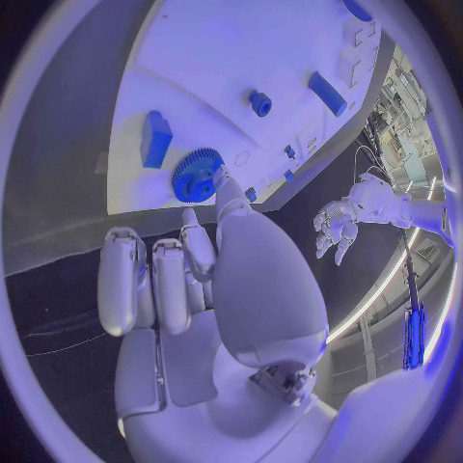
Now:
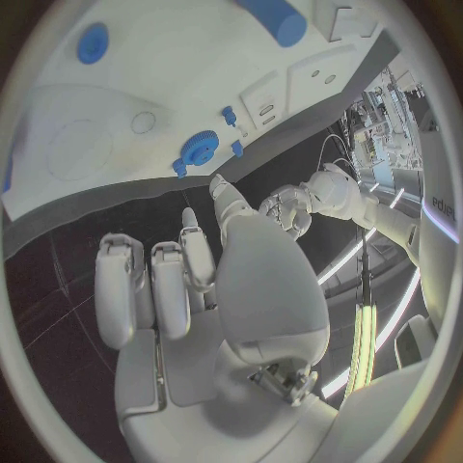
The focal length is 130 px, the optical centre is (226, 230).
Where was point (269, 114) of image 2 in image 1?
[313, 145]
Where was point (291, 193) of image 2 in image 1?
[337, 207]
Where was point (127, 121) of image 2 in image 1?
[234, 154]
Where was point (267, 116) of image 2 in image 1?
[312, 146]
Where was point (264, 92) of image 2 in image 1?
[311, 130]
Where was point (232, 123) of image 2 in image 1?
[293, 157]
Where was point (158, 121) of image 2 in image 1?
[249, 157]
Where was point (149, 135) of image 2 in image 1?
[240, 167]
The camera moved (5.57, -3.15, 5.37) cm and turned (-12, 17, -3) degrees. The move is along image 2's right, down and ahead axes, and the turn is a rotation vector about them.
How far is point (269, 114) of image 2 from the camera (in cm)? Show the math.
In image 1: (313, 145)
Lens distortion: too large to triangulate
Depth ≈ 17.7 cm
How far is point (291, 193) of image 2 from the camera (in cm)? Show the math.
In image 1: (337, 207)
Lens distortion: too large to triangulate
Depth ≈ 26.0 cm
